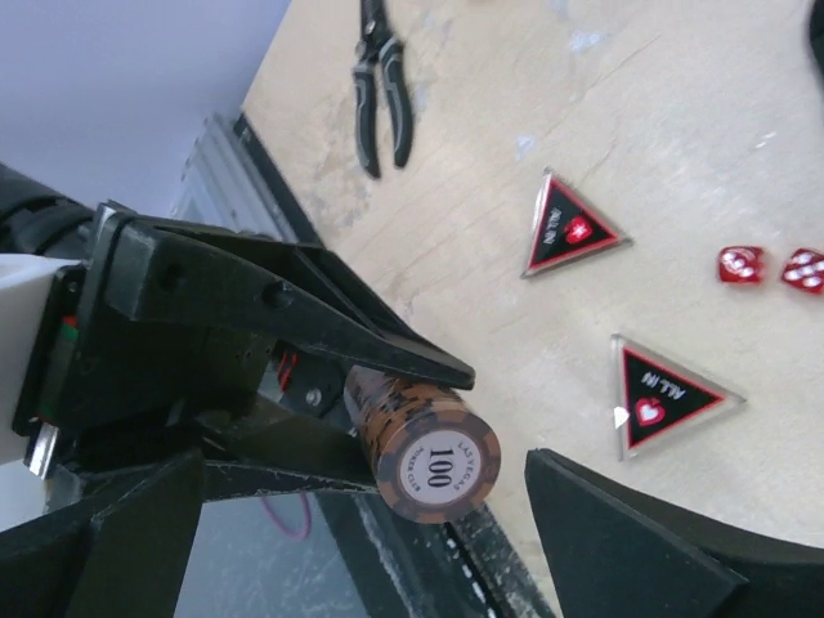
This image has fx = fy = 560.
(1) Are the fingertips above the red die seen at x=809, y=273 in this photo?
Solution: No.
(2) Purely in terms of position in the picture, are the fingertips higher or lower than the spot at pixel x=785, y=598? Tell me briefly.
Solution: In the picture, the fingertips appear higher than the spot at pixel x=785, y=598.
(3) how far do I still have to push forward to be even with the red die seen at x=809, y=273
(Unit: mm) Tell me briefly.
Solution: About 106 millimetres.
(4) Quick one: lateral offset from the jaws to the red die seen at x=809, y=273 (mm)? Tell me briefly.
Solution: It's 195 millimetres right.
